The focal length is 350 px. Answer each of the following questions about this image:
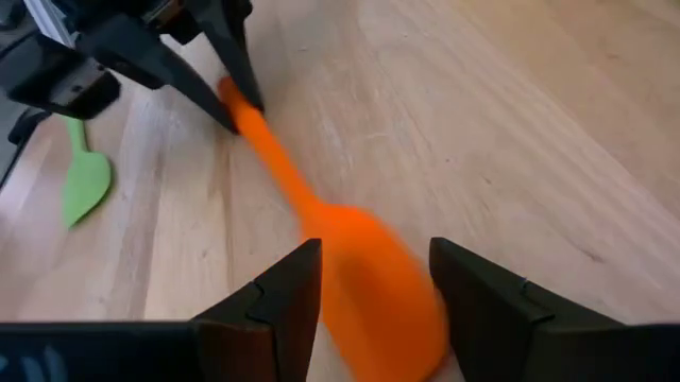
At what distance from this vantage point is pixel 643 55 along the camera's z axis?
0.116 meters

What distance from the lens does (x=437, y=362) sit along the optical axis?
92 mm

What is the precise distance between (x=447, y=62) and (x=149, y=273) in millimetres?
172

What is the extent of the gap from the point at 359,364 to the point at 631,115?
0.379 feet

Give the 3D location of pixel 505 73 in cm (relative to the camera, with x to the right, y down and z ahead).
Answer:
(6.6, -4.8, 13.7)

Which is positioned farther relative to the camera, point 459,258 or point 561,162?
point 561,162

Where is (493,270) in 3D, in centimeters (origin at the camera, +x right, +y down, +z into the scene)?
(3.5, 1.8, 7.9)

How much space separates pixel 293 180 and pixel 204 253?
0.054 meters

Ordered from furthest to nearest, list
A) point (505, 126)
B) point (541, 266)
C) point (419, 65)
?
point (419, 65)
point (505, 126)
point (541, 266)

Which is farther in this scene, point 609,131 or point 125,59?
point 125,59

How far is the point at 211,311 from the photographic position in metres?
0.062

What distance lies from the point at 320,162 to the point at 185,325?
12.3 cm

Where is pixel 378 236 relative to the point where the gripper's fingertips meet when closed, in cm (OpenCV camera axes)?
(0.2, -0.3, 0.9)

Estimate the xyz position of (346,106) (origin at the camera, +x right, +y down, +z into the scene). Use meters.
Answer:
(0.002, -0.042, 0.167)

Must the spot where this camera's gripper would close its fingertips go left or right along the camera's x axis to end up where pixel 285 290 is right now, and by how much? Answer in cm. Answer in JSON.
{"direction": "left", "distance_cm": 2.2}

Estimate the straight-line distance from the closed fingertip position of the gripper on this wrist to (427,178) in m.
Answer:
0.036

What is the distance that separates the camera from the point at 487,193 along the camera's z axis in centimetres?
11.4

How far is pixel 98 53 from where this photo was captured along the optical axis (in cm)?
17.3

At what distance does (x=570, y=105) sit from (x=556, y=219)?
0.147 ft

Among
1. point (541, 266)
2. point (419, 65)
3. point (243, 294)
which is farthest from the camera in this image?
point (419, 65)

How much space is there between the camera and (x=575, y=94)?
0.119 m

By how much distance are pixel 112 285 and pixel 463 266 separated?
174 mm

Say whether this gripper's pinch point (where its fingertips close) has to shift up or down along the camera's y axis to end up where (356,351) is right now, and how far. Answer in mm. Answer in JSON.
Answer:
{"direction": "down", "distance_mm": 30}

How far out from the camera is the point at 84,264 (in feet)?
0.629

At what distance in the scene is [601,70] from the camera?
120 millimetres

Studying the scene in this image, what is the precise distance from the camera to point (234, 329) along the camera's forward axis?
43 mm

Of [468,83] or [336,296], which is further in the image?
[468,83]
